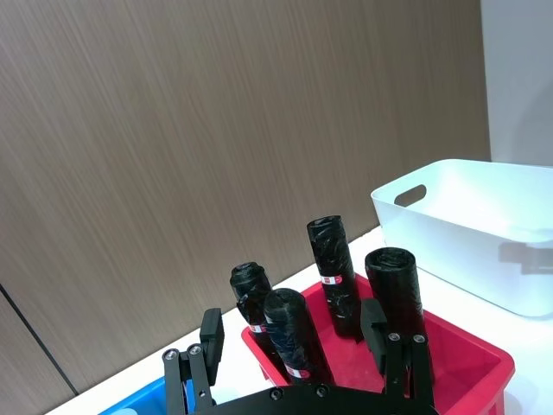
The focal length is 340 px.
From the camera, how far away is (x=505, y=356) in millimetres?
294

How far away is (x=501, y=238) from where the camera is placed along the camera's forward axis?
1.230 feet

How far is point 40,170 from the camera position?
44.3 centimetres

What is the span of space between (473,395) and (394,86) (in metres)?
0.572

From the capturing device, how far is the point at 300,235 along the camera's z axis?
2.116 feet

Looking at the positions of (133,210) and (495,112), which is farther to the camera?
(495,112)

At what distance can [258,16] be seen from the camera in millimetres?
535

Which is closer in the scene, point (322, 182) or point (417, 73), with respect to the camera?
point (322, 182)

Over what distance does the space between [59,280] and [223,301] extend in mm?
253

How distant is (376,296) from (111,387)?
1.426 feet

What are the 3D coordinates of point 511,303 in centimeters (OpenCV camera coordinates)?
(28.0, 12.0, 40.4)

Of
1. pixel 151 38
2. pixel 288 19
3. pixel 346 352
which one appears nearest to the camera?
pixel 346 352

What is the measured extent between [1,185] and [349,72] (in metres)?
0.568

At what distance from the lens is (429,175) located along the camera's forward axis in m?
0.648

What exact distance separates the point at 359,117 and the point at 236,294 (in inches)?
17.17

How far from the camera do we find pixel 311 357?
30.9 cm

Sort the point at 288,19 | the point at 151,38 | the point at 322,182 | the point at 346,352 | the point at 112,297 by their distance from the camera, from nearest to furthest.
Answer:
the point at 346,352 → the point at 151,38 → the point at 112,297 → the point at 288,19 → the point at 322,182

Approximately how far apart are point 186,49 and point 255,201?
259 mm

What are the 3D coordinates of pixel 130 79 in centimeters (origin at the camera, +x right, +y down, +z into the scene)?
(-20.5, -17.1, 47.2)

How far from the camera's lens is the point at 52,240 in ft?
1.518

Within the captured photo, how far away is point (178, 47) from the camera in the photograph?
1.612ft

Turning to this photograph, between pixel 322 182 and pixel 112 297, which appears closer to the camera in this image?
pixel 112 297

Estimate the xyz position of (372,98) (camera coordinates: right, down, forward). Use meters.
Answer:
(0.185, -0.203, 0.665)
